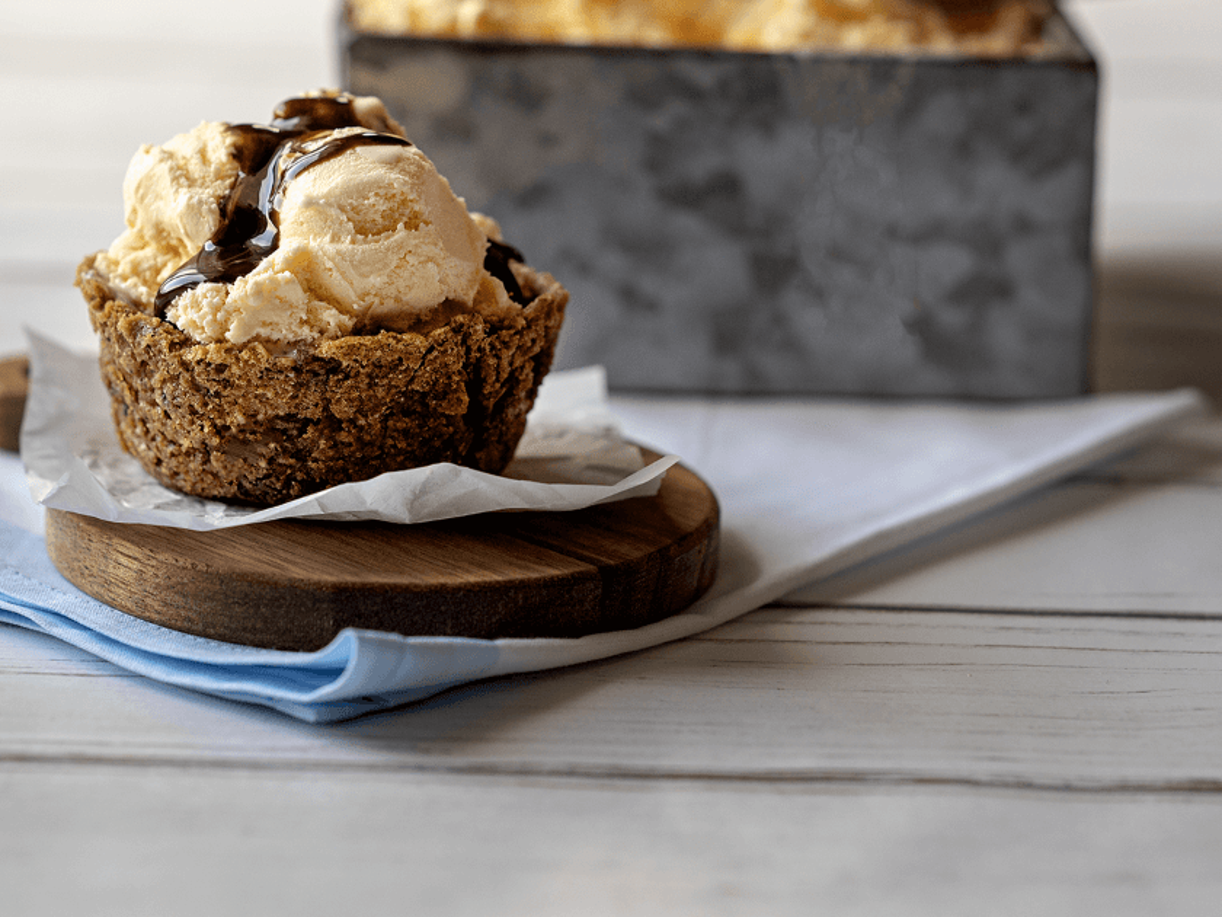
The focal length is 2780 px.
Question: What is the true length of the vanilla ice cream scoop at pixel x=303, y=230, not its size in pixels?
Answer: roughly 6.3 centimetres

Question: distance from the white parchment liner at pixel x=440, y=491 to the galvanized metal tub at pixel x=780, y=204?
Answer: roughly 15.3 centimetres

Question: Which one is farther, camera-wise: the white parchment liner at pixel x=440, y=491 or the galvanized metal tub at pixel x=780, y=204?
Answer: the galvanized metal tub

